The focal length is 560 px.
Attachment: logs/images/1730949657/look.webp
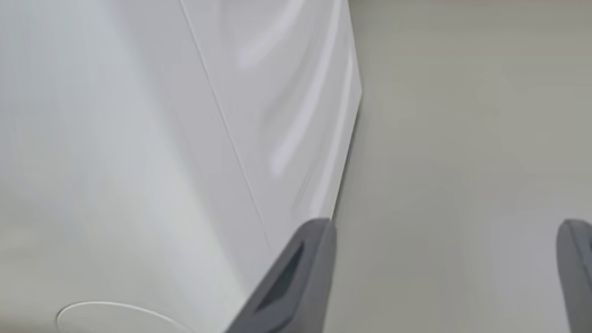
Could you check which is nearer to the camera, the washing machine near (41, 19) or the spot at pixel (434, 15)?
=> Looks like the washing machine near (41, 19).
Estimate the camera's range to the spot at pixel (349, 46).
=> Its depth is about 647 millimetres.
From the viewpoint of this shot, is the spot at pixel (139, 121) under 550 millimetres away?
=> yes
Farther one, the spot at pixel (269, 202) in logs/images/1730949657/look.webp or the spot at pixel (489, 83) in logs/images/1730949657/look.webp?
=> I think the spot at pixel (489, 83) in logs/images/1730949657/look.webp.
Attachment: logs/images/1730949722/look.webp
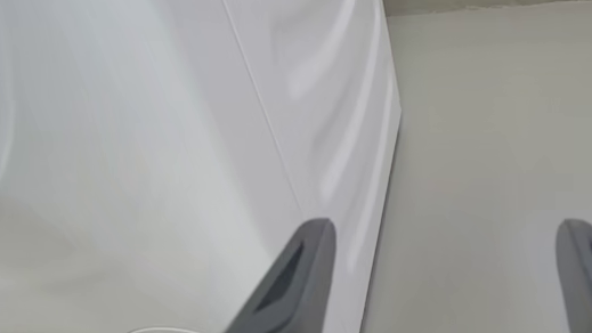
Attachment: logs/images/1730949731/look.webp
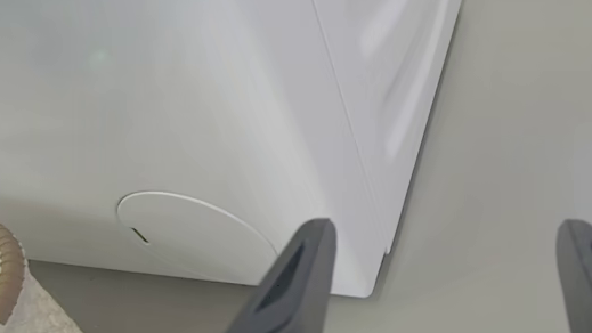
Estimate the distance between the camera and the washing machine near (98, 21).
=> That's 247 millimetres.
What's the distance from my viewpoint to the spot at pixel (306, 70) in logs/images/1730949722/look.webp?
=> About 382 millimetres from the camera.
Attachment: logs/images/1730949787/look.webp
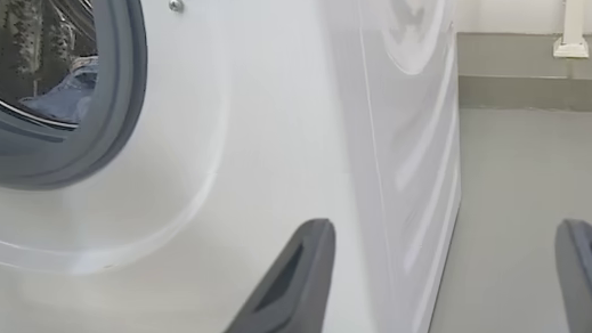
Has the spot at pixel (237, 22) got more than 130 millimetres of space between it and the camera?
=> yes
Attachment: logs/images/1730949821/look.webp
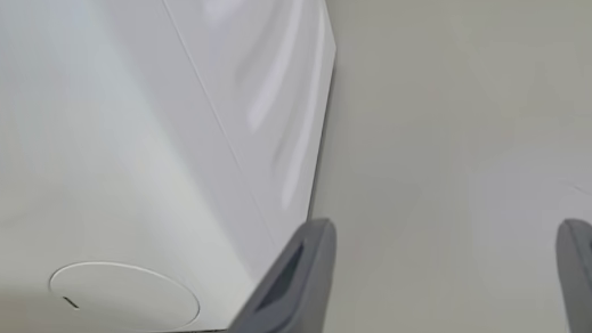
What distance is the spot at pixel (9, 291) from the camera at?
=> It's roughly 456 millimetres from the lens.
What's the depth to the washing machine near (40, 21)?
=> Somewhere near 270 millimetres.
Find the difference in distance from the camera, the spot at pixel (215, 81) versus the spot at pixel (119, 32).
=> Around 91 millimetres deeper.
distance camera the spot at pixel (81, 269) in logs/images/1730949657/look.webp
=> Roughly 384 millimetres.
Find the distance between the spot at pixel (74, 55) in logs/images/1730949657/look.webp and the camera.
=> 264 millimetres.
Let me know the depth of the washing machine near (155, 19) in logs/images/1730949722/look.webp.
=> Somewhere near 242 millimetres.
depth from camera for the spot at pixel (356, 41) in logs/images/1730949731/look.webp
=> 310 millimetres from the camera.
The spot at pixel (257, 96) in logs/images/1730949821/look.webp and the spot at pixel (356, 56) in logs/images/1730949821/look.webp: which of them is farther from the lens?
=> The spot at pixel (356, 56) in logs/images/1730949821/look.webp, I'd say.
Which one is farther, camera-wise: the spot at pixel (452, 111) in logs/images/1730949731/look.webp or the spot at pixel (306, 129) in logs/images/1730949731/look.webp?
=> That would be the spot at pixel (452, 111) in logs/images/1730949731/look.webp.
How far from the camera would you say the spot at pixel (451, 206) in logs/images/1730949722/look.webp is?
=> Looks like 580 millimetres.
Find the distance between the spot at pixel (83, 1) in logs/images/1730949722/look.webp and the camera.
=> About 244 millimetres.
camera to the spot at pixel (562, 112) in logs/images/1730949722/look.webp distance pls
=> Estimated at 639 millimetres.
